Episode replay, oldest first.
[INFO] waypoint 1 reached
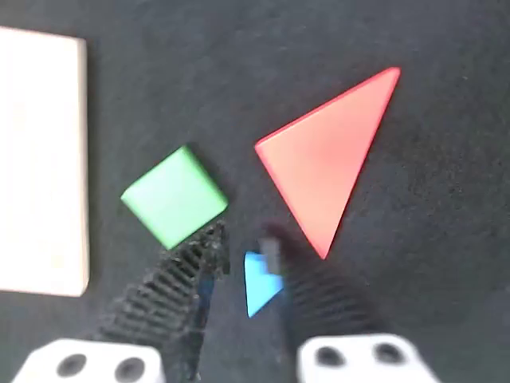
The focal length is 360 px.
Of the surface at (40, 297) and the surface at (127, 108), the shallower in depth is the surface at (127, 108).
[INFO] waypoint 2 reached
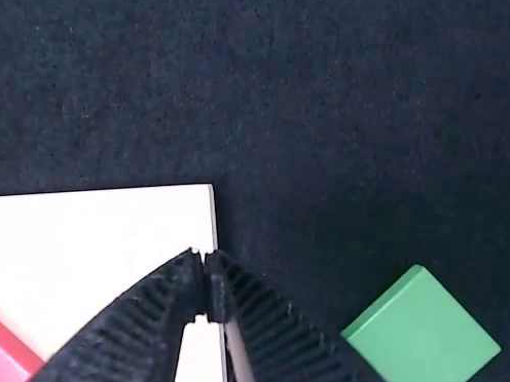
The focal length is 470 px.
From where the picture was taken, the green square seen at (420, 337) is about 5.7 inches away.
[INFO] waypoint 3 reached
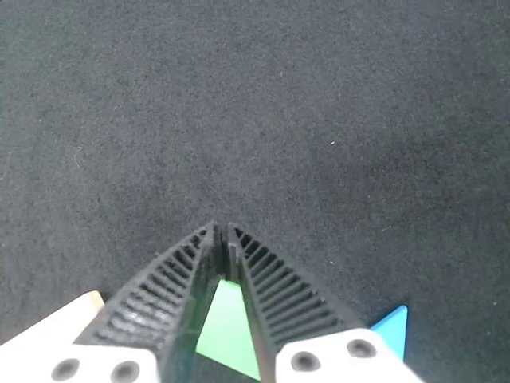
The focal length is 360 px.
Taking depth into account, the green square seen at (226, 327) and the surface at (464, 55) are 6.7 inches apart.
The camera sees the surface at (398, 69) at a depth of 7.1 inches.
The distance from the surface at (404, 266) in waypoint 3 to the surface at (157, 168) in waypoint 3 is 5.3 inches.
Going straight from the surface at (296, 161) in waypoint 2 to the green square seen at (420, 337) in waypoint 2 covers 2.6 inches.
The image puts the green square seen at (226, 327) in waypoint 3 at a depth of 6.7 inches.
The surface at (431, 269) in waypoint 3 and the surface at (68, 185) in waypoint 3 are 7.7 inches apart.
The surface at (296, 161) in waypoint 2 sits 6.1 inches from the camera.
